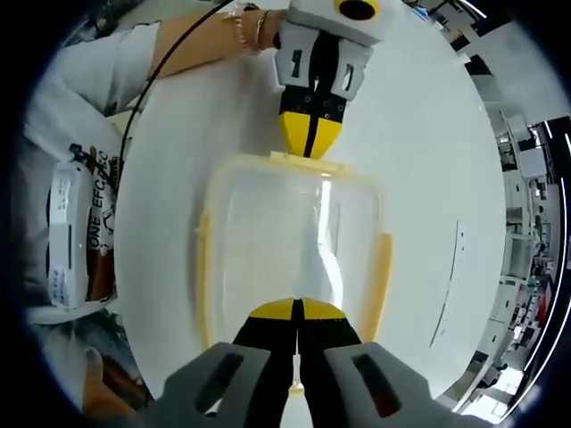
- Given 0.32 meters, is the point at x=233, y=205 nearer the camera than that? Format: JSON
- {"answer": true}
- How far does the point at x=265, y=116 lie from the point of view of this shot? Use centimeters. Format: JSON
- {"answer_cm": 19.7}
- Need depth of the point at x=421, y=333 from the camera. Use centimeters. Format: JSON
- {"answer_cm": 25.1}
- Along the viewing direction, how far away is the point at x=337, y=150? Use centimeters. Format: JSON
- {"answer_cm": 21.6}
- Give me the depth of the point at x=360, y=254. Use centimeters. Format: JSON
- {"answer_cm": 21.8}
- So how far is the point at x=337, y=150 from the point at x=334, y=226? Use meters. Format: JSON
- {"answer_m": 0.093}
